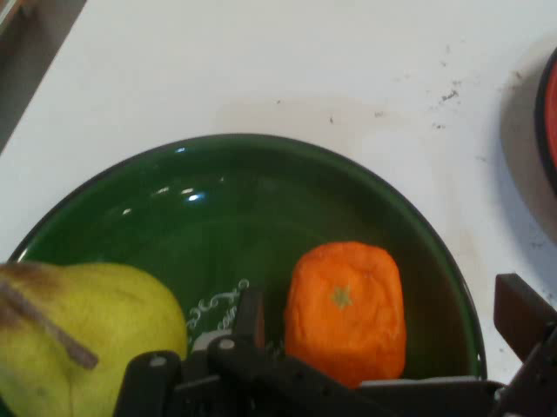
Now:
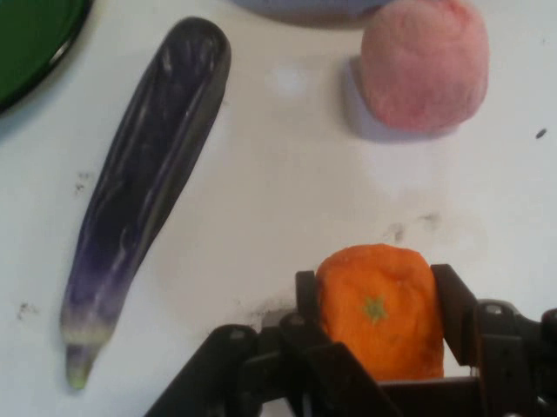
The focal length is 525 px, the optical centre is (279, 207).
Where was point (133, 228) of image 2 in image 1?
out of view
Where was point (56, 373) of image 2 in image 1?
out of view
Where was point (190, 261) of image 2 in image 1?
out of view
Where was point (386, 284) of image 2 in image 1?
moved
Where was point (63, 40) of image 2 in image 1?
out of view
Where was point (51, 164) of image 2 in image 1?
out of view
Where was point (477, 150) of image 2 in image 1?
out of view
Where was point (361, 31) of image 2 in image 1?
out of view
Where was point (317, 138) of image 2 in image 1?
out of view
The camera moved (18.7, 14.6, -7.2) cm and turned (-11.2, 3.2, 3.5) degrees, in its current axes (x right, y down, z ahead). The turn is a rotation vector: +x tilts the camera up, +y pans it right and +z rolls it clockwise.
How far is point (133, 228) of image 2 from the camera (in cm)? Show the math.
Match in image 1: out of view, so can't triangulate
Depth by eye ≈ 25.9 cm
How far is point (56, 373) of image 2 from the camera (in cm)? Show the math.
Match in image 1: out of view, so can't triangulate
Depth by eye ≈ 26.6 cm
